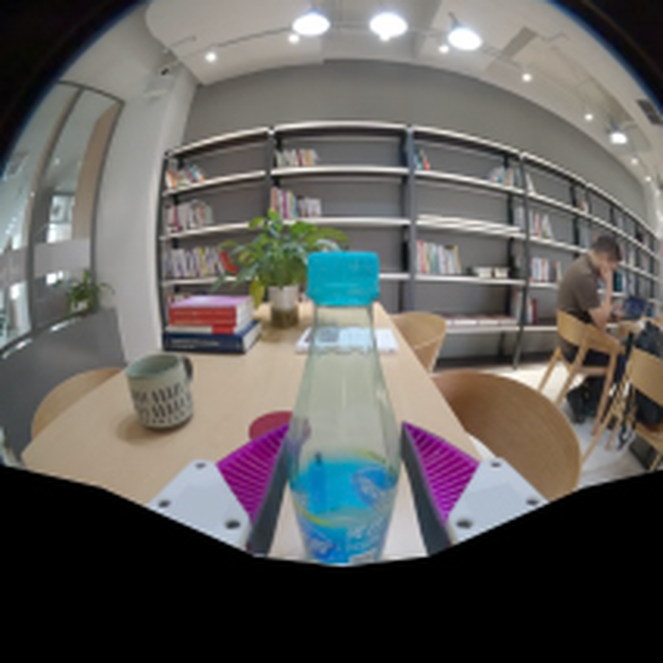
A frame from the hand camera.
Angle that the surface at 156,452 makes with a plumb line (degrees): 90
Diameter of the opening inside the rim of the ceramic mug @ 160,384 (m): 0.088
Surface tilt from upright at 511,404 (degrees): 16
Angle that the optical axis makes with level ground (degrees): 16
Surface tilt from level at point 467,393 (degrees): 76
